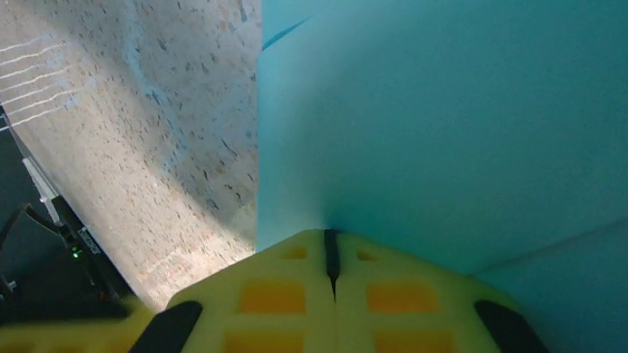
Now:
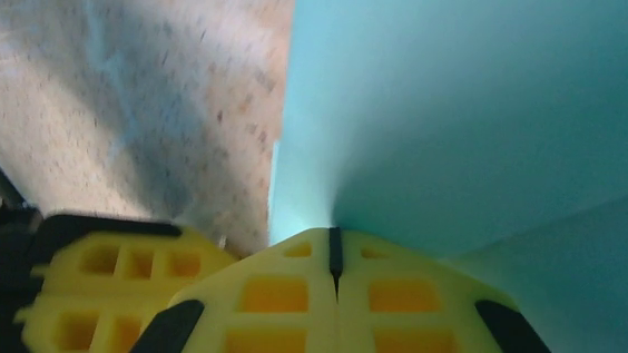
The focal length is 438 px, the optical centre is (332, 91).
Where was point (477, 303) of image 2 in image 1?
on the gripper
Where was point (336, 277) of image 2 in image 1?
on the gripper
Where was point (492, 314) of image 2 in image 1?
on the gripper
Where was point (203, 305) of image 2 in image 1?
on the gripper
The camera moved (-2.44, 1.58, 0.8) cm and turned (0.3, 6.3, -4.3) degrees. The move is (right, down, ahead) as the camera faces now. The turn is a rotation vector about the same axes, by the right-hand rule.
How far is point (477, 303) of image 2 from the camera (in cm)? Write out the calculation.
Match in image 1: it moves with the camera, so can't triangulate
Depth ≈ 6.1 cm
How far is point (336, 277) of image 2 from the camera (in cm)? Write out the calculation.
Match in image 1: it moves with the camera, so can't triangulate
Depth ≈ 7.0 cm
